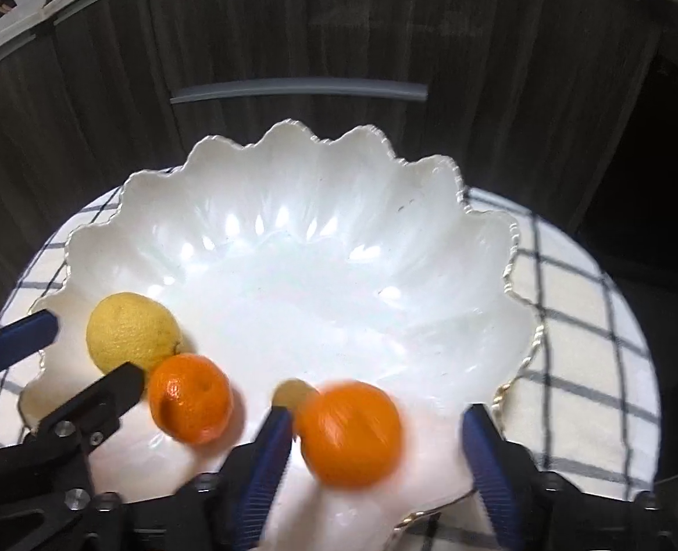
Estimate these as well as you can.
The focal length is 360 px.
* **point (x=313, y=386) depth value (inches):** 7.6
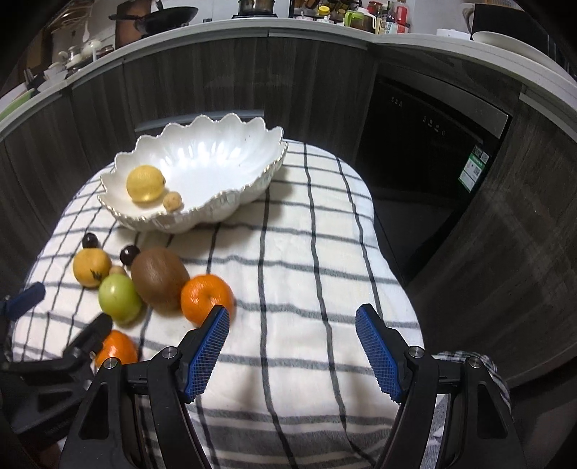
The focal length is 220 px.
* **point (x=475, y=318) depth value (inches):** 11.4
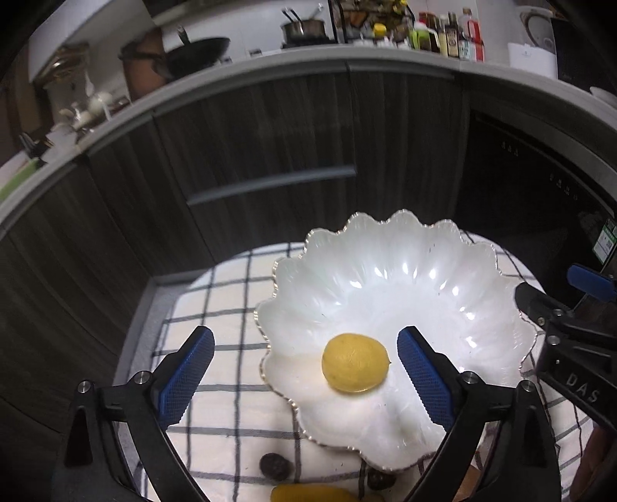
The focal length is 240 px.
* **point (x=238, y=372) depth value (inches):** 9.6
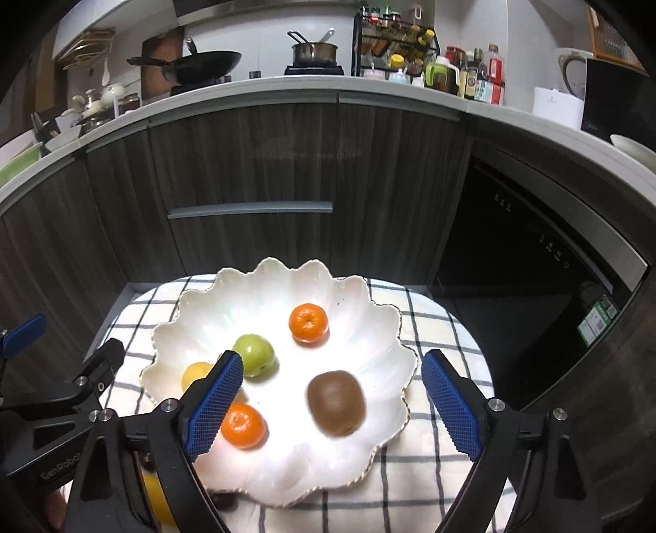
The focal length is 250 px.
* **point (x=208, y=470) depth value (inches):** 6.1
